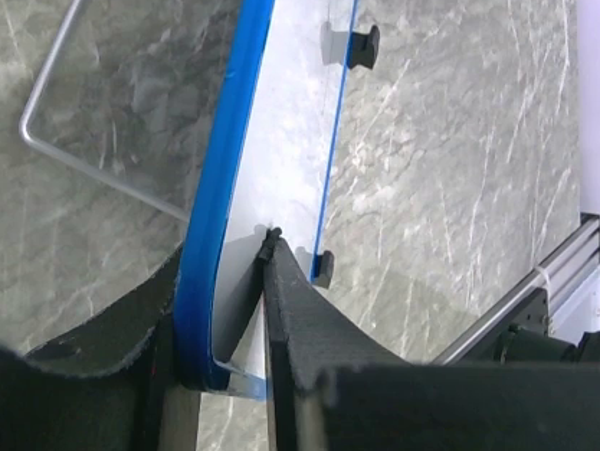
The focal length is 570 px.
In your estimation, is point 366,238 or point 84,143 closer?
point 84,143

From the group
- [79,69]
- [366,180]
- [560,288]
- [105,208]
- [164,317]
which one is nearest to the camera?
[164,317]

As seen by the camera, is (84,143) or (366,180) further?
(366,180)

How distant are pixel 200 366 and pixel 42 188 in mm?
183

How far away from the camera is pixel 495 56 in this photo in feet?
1.738

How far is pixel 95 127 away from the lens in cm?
26.2

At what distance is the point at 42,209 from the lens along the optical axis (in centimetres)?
25.1

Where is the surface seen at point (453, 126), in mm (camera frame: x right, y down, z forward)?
(133, -87, 494)

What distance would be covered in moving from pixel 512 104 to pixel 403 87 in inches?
7.43

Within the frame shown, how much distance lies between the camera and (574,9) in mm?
649

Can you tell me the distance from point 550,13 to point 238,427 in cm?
52.7

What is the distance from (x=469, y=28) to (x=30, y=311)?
419 millimetres

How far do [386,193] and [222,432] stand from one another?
207mm

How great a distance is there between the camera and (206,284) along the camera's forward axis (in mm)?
103

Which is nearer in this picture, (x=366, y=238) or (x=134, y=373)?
(x=134, y=373)

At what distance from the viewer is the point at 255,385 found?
5.26 inches

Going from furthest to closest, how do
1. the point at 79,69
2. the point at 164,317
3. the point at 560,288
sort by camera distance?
the point at 560,288, the point at 79,69, the point at 164,317

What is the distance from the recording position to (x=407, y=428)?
33mm

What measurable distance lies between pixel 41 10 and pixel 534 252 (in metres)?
0.576

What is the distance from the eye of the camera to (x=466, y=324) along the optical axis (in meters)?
0.560

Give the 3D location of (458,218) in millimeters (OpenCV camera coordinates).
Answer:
(142, -7, 521)

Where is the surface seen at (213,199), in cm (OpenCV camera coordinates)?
(-1.6, -0.5, 10.4)

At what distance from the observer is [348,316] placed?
426 millimetres
